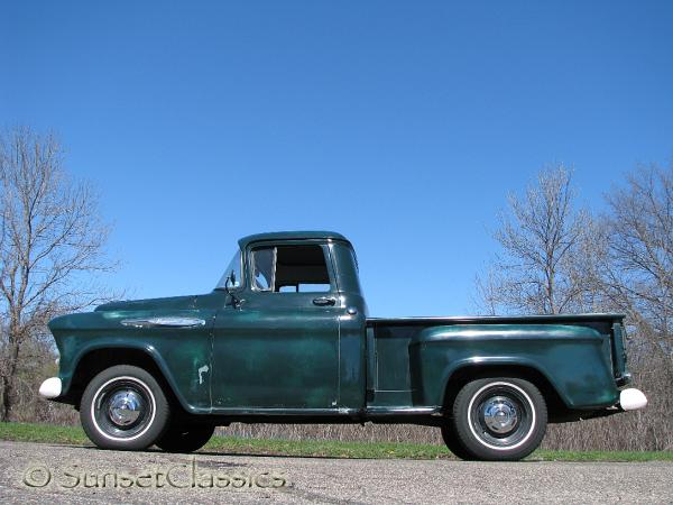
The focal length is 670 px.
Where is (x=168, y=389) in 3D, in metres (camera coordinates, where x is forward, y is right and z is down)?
(5.92, -1.47, 1.21)

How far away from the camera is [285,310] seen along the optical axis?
19.1ft

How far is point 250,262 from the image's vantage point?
20.3ft

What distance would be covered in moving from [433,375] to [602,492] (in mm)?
2000

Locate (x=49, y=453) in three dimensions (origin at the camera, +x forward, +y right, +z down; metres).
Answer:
(4.65, -1.98, 1.39)

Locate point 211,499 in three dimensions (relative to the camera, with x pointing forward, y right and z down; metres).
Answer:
(3.27, -0.61, 1.20)

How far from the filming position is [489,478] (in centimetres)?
402

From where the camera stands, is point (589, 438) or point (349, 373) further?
point (589, 438)

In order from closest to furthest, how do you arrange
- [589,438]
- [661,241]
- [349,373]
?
[349,373], [589,438], [661,241]

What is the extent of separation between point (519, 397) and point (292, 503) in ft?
9.42

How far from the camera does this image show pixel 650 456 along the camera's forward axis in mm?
10727

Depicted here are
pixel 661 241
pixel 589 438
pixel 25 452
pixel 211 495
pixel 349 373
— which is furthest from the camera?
pixel 661 241

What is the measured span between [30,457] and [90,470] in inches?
31.2

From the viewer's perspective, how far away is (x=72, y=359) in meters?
5.93

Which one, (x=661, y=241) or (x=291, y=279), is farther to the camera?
(x=661, y=241)

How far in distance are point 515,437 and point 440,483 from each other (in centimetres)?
188

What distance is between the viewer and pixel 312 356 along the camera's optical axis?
5.67 m

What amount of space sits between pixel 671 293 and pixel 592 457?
17986 mm

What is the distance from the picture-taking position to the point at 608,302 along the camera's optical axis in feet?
83.4

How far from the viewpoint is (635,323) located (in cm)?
2484

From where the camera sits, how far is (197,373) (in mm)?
5750

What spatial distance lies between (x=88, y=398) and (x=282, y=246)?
7.02 feet

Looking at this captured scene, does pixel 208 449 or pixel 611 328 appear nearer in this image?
pixel 611 328
